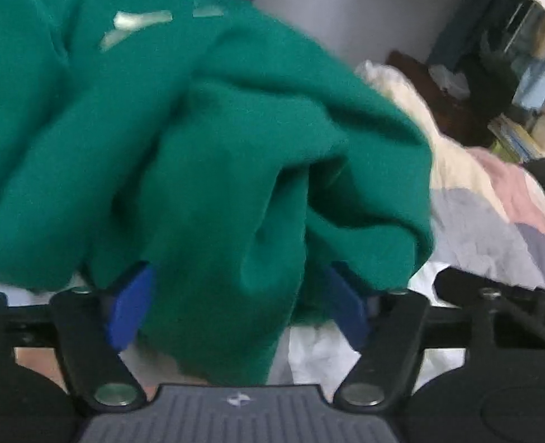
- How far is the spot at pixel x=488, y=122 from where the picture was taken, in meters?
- The depth is 1.72m.
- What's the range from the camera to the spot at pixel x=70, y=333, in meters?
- It's 0.08m away.
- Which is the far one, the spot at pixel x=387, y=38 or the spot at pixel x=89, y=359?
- The farther one is the spot at pixel x=387, y=38.
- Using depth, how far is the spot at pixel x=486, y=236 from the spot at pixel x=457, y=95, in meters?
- About 1.54m.
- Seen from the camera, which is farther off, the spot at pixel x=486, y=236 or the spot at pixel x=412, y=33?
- The spot at pixel x=412, y=33 is the farther one.
